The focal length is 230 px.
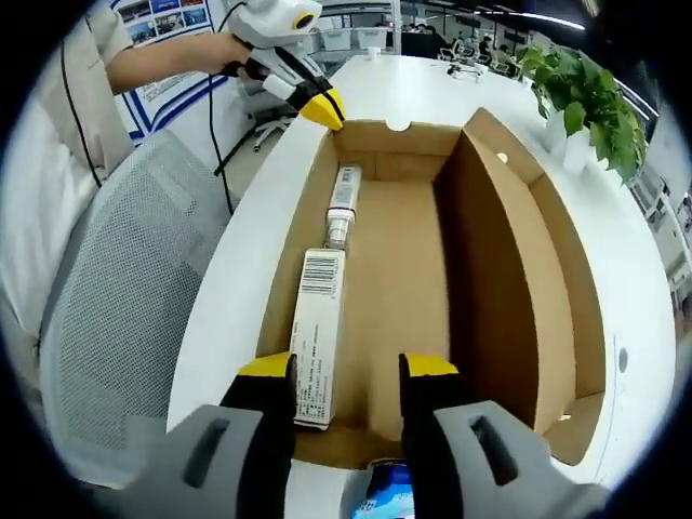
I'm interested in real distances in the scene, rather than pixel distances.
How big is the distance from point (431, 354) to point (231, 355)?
184mm

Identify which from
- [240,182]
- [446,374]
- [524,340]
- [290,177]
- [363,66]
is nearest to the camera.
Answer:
[446,374]

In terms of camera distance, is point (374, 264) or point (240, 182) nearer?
point (374, 264)

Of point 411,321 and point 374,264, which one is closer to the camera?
point 411,321

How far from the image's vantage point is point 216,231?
0.951 feet

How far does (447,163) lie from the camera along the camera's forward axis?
0.803 feet

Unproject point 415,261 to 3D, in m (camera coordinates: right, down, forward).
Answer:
(0.068, 0.006, 0.220)

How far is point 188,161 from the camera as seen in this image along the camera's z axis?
23.2 centimetres

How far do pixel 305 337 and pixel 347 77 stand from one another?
2.832 feet

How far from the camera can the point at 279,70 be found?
0.536ft

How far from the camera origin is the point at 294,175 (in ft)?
1.033

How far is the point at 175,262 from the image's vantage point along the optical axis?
23.8 cm

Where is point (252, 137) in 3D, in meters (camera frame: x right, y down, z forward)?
(-0.957, -1.192, 1.945)

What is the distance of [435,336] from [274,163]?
33.7 cm

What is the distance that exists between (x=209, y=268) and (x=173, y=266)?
0.198 ft

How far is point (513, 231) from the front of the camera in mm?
128

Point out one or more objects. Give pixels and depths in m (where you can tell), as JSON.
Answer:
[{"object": "tube", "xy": [344, 201], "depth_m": 0.232}, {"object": "blue packet", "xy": [388, 505]}, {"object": "barcode", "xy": [320, 275], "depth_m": 0.151}]

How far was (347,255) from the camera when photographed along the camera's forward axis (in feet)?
0.739
